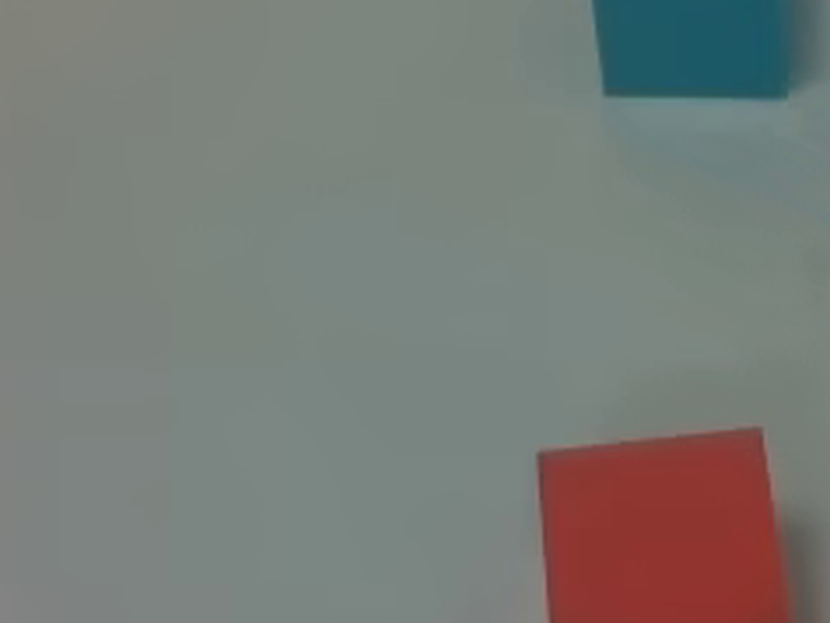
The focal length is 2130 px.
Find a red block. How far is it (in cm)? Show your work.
Position in the image: (663, 547)
Endpoints: (546, 603), (783, 576)
Span in the image = sqrt((783 - 546)^2 + (603 - 576)^2) = 239 px
Physical span: about 4.0 cm
Distance = focal length * physical span / span in the image = 2130 * 4.0 / 239 = 35.6 cm
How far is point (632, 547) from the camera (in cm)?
36.0
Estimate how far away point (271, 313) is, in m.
0.45
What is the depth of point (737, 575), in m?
0.36
